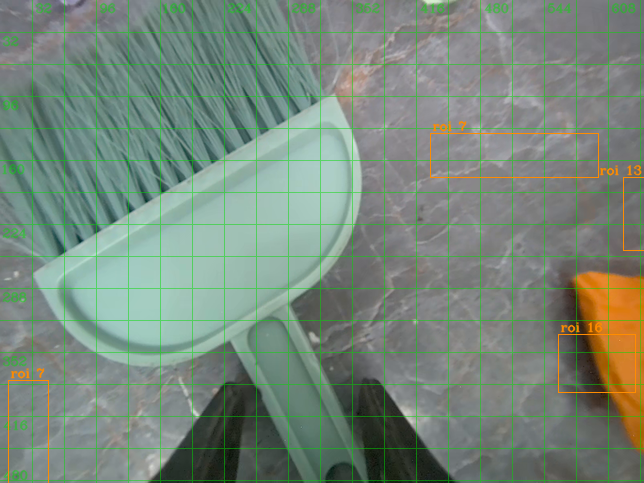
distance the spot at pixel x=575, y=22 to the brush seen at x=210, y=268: 0.169 metres
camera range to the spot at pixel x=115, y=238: 0.089 metres
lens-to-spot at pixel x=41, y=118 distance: 0.099 metres
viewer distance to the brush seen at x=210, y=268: 0.091 metres
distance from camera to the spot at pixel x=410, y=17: 0.113 metres
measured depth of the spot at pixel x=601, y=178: 0.112 metres
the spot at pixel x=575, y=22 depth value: 0.118 metres
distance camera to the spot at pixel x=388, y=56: 0.111 metres
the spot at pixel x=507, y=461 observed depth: 0.100 metres
